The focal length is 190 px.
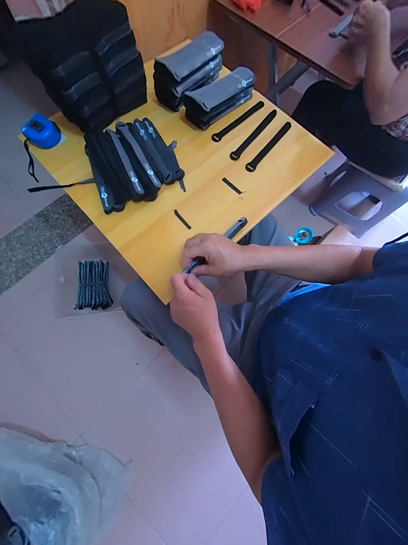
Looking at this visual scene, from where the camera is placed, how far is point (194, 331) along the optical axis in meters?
0.342

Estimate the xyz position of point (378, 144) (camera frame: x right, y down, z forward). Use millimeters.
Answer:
(592, -433, 647)

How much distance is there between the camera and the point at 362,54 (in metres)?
0.542

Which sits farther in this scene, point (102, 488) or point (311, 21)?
point (102, 488)

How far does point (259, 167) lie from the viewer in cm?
49.7

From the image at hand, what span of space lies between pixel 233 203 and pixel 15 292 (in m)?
1.055

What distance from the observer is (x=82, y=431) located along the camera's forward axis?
75.1 cm

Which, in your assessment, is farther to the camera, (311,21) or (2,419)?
(2,419)

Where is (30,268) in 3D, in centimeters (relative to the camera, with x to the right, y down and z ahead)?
(-82.1, -1.7, 90.1)

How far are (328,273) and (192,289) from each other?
262mm

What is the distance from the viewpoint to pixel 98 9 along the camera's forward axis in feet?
1.246

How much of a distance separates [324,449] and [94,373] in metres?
0.884

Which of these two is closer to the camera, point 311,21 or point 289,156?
point 289,156

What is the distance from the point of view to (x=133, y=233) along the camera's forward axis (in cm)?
44.6

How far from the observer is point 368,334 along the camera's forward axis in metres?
0.221

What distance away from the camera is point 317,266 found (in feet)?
1.187

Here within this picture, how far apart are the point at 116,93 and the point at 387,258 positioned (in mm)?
651

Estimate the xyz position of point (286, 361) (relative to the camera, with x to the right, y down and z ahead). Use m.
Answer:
(0.133, 0.143, 0.307)

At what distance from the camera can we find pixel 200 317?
0.332 m

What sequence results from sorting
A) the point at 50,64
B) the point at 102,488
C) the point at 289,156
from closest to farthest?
1. the point at 50,64
2. the point at 289,156
3. the point at 102,488

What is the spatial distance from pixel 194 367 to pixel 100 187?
47.2 cm

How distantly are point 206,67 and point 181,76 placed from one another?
0.354ft

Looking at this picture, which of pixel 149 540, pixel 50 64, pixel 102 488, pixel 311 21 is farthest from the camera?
pixel 149 540
